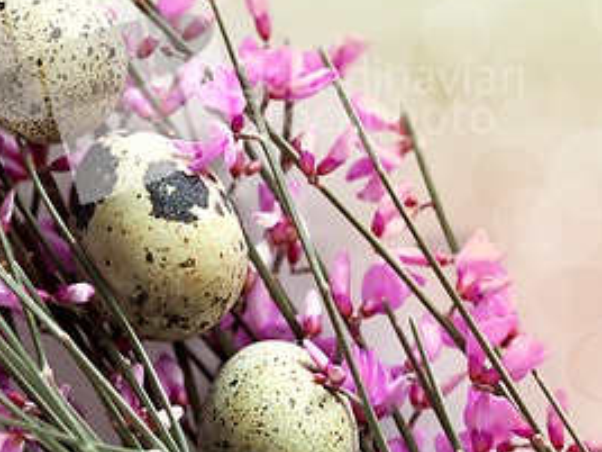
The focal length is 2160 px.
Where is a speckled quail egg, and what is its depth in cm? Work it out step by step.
Location: (158, 234)
Endpoints: (104, 136), (210, 327)
Size in pixels = √((210 − 104)² + (327 − 136)²) = 218 px
Real size ≈ 3.1 cm
Distance from the camera = focal length × real size ÷ size in pixels = 2160 × 3.1 ÷ 218 = 30.7 cm
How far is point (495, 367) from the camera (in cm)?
30.9
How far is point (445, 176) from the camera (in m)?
0.34
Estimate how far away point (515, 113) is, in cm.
33.6
